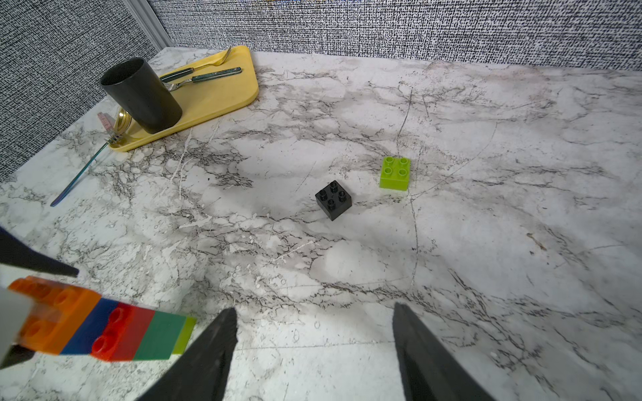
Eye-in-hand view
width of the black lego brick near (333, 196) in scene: 0.035 m.
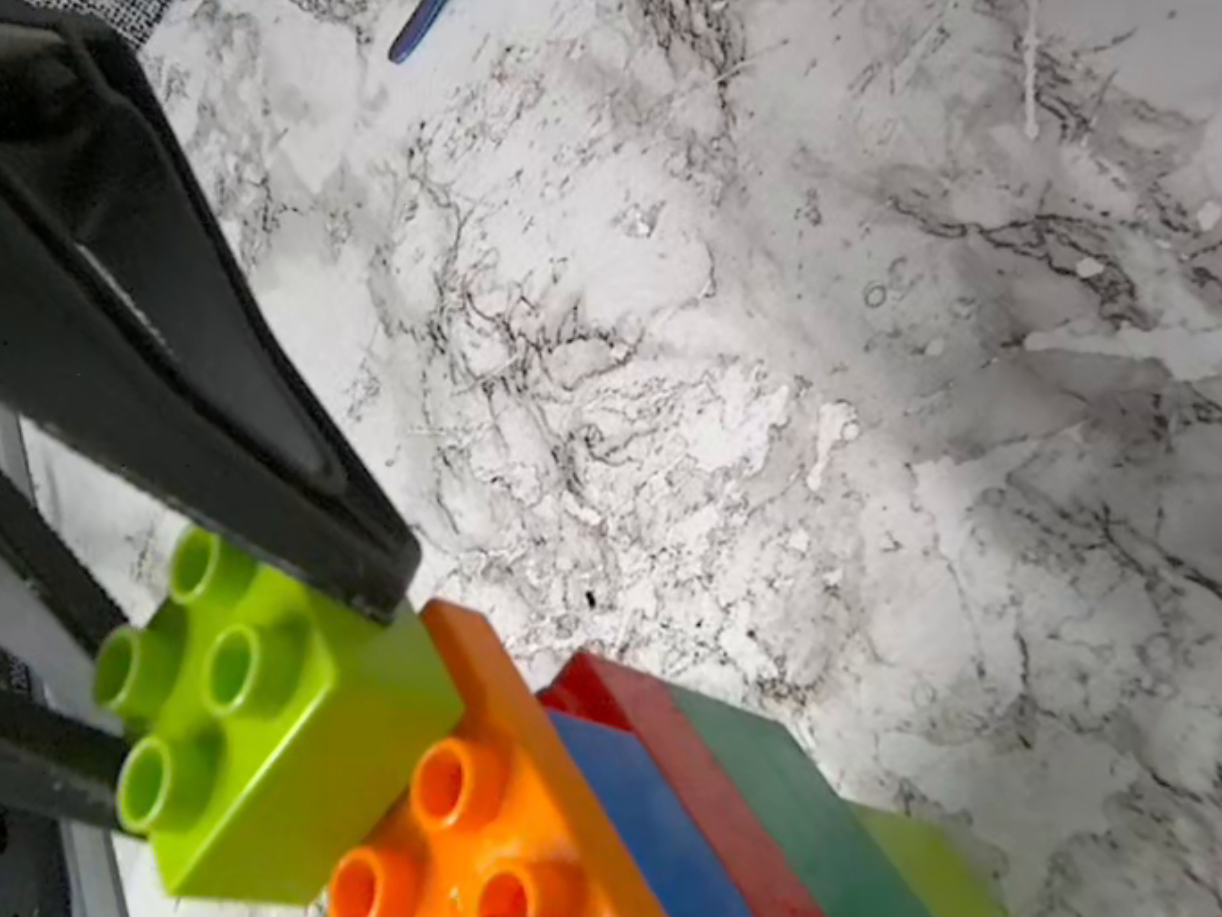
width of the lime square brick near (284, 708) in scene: 0.035 m.
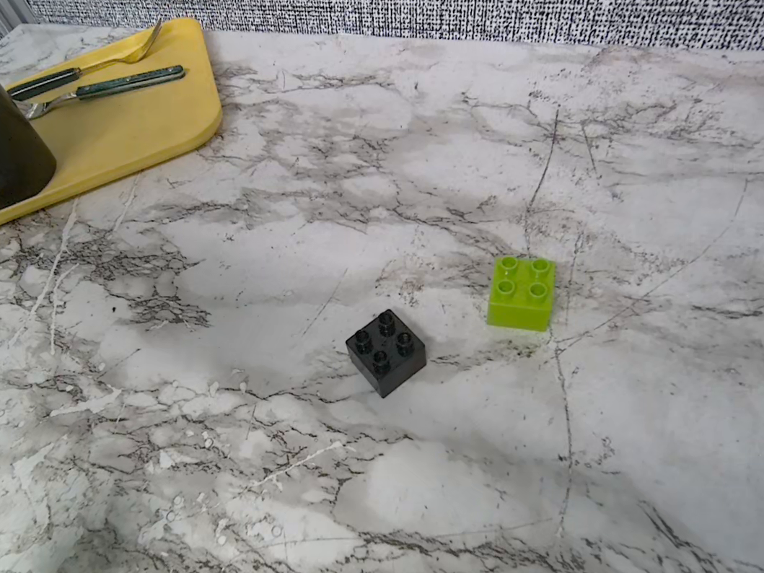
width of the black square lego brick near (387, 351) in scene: 0.035 m.
